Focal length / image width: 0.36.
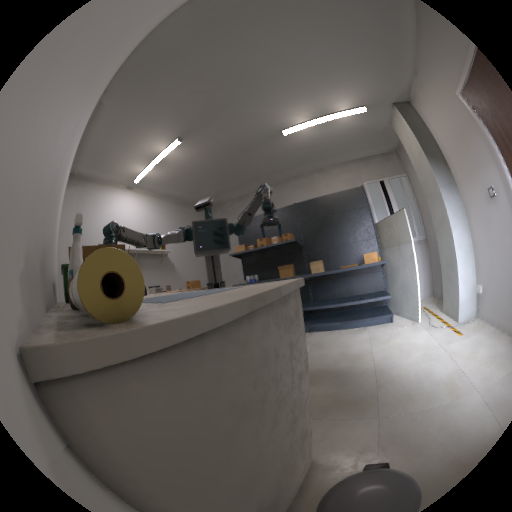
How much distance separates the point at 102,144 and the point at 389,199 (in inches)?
171.08

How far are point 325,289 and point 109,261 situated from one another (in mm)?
2895

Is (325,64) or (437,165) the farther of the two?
(437,165)

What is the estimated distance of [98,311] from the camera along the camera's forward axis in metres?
0.12

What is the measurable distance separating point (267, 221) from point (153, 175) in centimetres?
237.3

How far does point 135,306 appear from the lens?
0.498ft

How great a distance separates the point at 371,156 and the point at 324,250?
6.760 ft

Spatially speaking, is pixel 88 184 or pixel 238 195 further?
pixel 238 195

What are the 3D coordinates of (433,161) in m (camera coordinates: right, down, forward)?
(1.935, -1.030, 1.127)

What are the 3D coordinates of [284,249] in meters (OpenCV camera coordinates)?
(0.479, -0.109, 3.056)

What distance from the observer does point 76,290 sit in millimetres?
110

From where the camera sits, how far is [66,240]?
149.5cm

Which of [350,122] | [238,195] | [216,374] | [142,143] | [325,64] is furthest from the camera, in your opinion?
[238,195]

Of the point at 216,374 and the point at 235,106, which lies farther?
the point at 235,106

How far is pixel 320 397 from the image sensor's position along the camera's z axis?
94.4 centimetres

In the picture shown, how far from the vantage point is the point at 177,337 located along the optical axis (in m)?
0.15

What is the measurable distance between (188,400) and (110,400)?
0.282 ft

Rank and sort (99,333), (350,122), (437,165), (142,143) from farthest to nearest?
1. (350,122)
2. (142,143)
3. (437,165)
4. (99,333)

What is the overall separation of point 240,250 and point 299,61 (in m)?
2.85

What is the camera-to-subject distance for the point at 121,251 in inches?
5.87

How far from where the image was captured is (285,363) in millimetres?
356

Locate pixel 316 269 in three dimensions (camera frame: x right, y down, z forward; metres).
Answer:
(0.853, 0.190, 2.487)

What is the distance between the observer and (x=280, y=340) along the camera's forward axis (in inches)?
13.96
